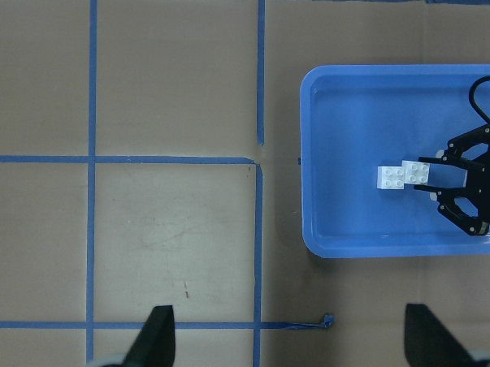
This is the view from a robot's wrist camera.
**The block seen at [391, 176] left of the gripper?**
No

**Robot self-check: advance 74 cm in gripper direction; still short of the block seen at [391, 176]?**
No

